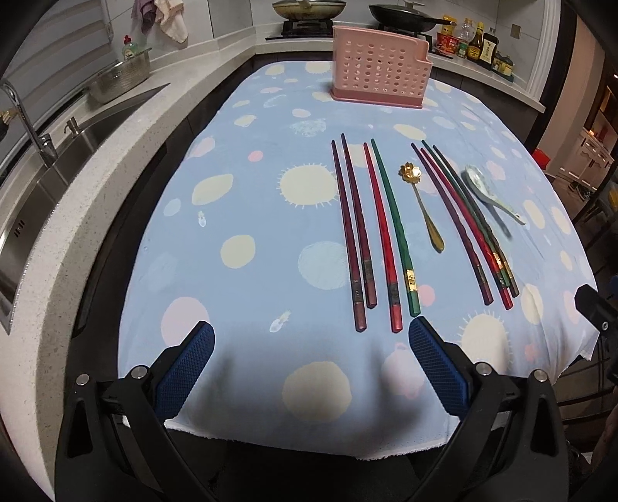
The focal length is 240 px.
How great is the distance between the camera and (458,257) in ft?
0.645

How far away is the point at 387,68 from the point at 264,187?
31.1 cm

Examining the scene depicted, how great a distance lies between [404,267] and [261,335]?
12.8 centimetres

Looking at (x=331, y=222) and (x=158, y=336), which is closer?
(x=158, y=336)

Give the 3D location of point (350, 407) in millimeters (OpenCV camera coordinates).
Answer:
(28, 107, 135)

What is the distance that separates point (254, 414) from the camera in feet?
0.436

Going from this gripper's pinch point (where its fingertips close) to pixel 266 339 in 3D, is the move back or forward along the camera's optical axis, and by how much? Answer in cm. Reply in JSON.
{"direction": "forward", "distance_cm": 3.2}

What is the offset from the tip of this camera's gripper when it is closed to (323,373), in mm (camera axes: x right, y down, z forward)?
(10, 51, 18)

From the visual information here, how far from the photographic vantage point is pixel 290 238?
0.686ft

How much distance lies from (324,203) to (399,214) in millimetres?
74

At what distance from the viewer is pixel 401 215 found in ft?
0.730

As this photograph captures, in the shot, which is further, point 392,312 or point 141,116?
point 141,116

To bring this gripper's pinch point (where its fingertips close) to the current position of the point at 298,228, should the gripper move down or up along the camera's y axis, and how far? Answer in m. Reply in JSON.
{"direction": "up", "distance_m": 0.055}

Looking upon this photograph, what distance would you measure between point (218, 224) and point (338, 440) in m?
0.210

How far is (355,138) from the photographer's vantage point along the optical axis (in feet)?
0.965

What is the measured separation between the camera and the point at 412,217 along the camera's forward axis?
0.725ft

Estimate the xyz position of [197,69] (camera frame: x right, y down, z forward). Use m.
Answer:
(-0.280, -0.455, 0.417)

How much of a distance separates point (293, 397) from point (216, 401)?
0.187 ft

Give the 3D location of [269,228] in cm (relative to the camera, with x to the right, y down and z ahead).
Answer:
(-3.7, -2.0, 21.4)

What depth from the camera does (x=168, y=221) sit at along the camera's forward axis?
0.222 meters

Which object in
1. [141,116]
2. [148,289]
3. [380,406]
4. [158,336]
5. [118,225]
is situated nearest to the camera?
[380,406]

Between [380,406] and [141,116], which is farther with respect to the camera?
[141,116]

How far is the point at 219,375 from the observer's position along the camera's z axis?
0.483ft

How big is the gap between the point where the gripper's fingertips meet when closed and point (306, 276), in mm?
61

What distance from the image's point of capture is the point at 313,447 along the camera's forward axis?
0.120 m

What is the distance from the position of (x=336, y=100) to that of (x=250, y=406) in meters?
0.454

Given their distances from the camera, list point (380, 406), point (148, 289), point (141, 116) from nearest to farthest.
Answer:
point (380, 406), point (148, 289), point (141, 116)
